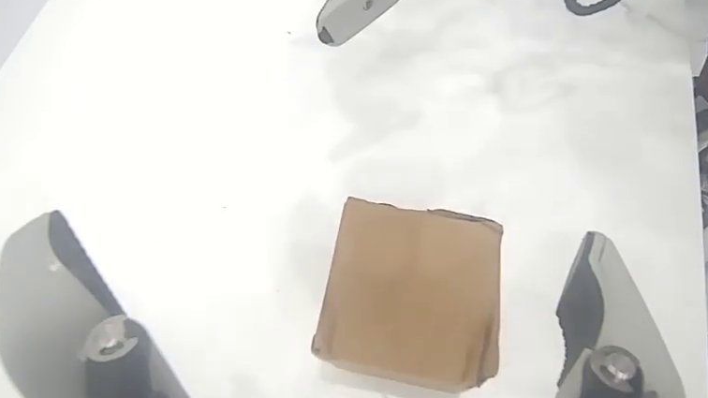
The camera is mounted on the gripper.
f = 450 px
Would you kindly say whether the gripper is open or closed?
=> It is open.
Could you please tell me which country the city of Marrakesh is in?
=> Morocco
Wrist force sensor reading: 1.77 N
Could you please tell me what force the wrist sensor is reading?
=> The wrist force sensor is reading 1.77 N.
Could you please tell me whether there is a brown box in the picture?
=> Yes, there is a brown box in the picture.
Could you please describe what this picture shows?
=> A brown box rests on a white surface between the two gray and black fingers of an open gripper, with part of another light-colored object at the top edge.
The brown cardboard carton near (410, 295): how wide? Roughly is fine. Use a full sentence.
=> For the brown cardboard carton near (410, 295), the width is 3 inches.
